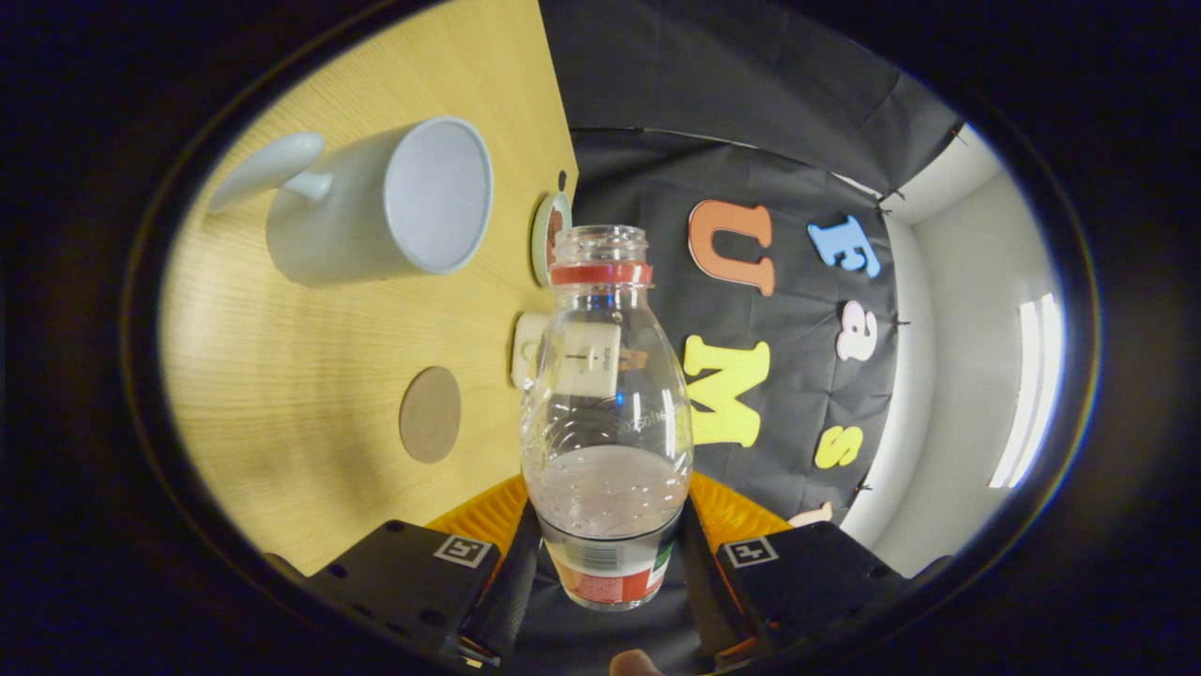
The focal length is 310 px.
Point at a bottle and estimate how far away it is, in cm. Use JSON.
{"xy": [606, 409], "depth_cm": 8.7}
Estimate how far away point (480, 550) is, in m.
0.063
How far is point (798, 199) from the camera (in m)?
0.883
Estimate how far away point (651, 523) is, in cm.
8.8
